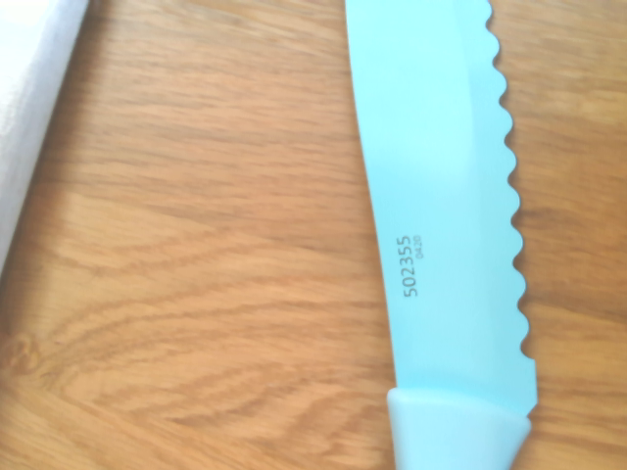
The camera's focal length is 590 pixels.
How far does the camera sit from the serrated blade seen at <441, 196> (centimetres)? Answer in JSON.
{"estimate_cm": 13.9}
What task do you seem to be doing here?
No action is clearly under way, but you may be about to pick up the light blue knife.
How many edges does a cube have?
12 edges
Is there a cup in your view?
No, there isn't.
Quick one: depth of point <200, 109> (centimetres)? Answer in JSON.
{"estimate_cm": 15.0}
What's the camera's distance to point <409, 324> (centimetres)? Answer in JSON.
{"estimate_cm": 13.6}
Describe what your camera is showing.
A light blue knife with a wavy edge and printed numbers lies on a wood-grain surface, with part of a silvery-grey object at the left edge.
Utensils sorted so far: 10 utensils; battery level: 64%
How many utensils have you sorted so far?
You have sorted 10 utensils so far.
